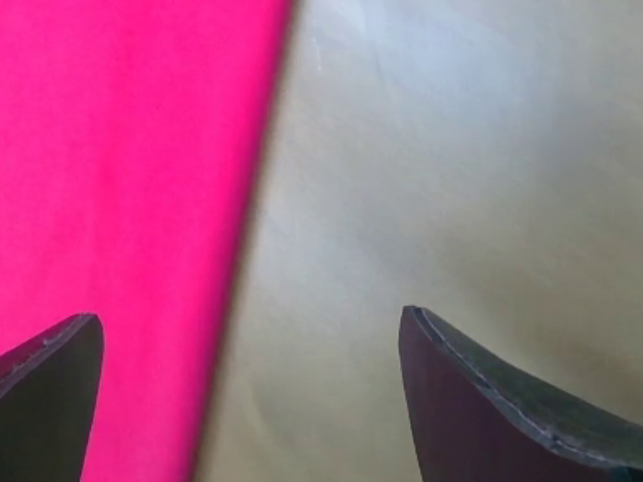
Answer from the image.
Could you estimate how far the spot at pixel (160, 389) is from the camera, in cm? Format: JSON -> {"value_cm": 27.8}
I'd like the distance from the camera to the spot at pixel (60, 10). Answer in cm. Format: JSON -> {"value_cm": 29.4}
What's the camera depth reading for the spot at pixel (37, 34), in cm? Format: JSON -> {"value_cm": 30.1}
